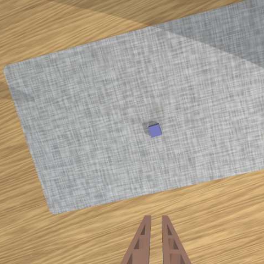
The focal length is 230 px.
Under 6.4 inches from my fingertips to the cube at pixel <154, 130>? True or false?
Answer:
False.
